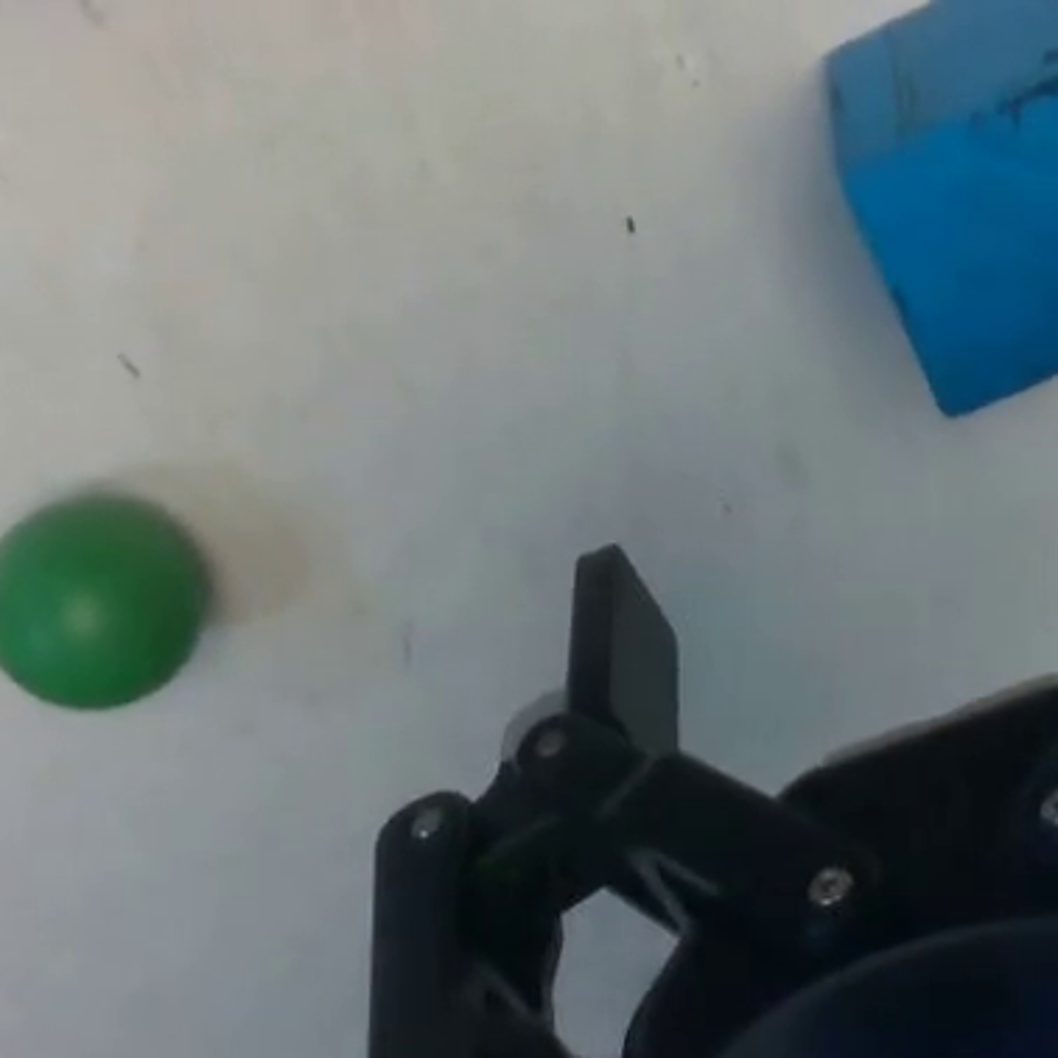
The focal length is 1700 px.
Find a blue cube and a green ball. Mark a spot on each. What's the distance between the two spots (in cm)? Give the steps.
Blue cube: pixel (1023, 200), depth ≈ 26.6 cm
Green ball: pixel (90, 600), depth ≈ 33.5 cm
Offset across the image ≈ 18.0 cm
Depth offset = 33.5 − 26.6 = 6.9 cm
Distance = √(offset across the image² + depth offset²) = √(18.0² + 6.9²) = 19.3 cm
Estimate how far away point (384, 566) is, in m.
0.37
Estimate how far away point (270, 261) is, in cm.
32.8
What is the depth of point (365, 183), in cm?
31.8
